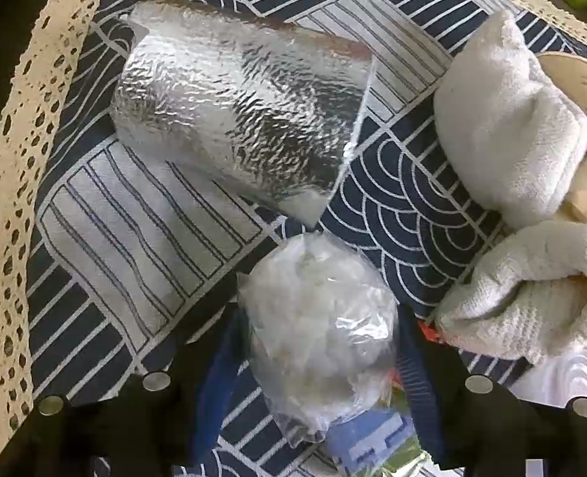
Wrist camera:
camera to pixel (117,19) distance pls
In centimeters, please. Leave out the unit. 14.9
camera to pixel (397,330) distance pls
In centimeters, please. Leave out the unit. 11.0
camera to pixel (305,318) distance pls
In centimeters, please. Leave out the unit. 10.4
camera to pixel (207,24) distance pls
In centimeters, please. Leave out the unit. 9.9
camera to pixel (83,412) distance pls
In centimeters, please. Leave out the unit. 6.9
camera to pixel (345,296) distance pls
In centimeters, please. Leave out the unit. 10.8
